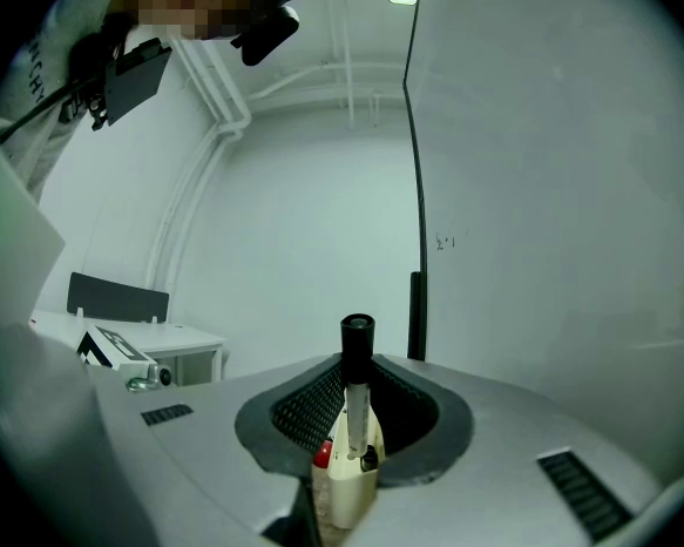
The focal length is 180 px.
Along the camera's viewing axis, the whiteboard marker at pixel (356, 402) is 0.11 m out.
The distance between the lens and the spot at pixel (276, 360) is 1.34 m.
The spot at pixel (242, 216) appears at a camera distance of 1.64 m.
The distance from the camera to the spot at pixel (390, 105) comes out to 1.73 m.
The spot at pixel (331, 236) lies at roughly 1.47 m from the camera.
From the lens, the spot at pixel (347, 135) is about 1.71 m away.
